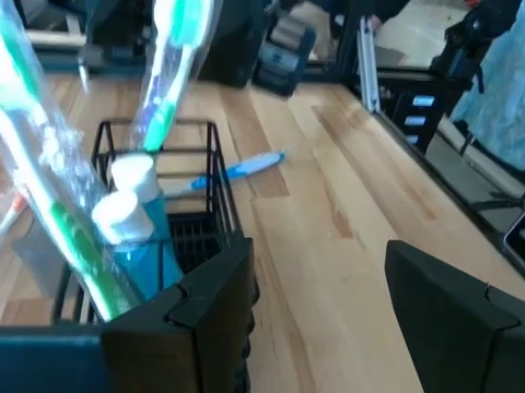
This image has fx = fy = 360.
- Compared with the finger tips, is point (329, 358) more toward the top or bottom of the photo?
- bottom
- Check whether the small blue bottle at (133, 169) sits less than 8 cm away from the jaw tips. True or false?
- false
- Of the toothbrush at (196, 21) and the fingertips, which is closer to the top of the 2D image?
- the toothbrush at (196, 21)
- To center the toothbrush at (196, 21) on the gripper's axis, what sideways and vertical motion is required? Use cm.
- 5.3 cm left / 7.8 cm up
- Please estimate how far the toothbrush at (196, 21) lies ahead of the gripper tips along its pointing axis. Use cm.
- 8.6 cm
